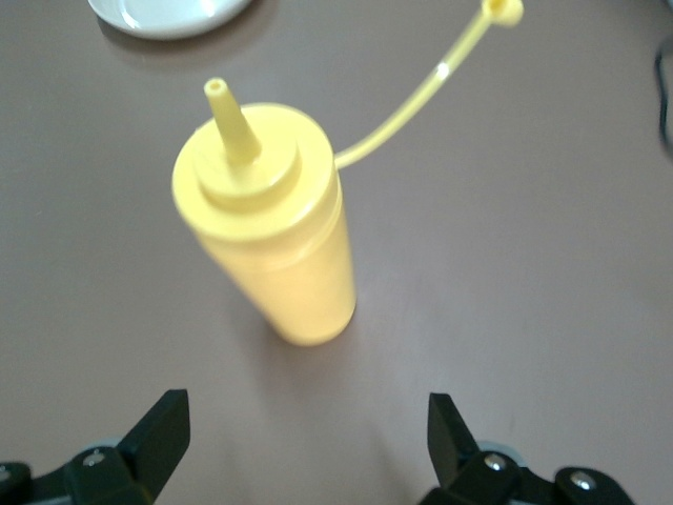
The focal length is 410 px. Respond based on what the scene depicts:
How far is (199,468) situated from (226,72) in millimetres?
349

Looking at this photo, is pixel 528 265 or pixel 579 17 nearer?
pixel 528 265

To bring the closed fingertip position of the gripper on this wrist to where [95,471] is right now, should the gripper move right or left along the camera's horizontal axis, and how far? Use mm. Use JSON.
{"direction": "left", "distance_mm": 50}

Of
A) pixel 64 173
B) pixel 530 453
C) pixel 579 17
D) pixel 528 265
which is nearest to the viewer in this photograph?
pixel 530 453

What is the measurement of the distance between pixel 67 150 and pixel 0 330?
17.0 centimetres

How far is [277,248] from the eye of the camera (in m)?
0.146

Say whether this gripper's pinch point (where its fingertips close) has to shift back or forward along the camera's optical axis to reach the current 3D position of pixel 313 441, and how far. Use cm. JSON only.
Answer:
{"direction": "forward", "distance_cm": 9.5}

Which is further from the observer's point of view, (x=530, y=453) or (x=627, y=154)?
(x=627, y=154)

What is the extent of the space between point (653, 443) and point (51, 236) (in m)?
0.460

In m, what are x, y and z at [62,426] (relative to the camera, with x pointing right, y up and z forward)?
(-0.189, -0.118, 0.275)

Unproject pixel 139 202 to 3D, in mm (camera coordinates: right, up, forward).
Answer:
(-170, 44, 346)

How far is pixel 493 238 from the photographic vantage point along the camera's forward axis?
12.05 inches

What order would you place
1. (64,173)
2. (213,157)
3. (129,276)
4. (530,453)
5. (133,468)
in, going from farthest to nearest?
(64,173), (129,276), (530,453), (213,157), (133,468)

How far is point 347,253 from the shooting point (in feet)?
0.657

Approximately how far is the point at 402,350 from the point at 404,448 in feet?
0.199

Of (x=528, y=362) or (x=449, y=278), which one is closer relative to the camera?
(x=528, y=362)

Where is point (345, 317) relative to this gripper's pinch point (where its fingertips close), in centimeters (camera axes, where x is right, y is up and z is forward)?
(1.5, 1.9, 10.3)

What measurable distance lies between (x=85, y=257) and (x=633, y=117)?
47.1 cm

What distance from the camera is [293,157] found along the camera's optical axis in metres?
0.138

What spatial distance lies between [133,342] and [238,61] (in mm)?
285

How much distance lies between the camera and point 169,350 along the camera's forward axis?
0.291m

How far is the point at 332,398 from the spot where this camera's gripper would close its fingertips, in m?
0.111

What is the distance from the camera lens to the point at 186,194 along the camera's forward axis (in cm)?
14.6

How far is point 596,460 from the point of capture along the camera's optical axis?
0.242 meters

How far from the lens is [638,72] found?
14.21 inches

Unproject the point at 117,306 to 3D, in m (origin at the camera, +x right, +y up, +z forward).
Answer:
(-0.169, -0.040, 0.308)

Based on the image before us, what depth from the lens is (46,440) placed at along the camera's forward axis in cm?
27.2
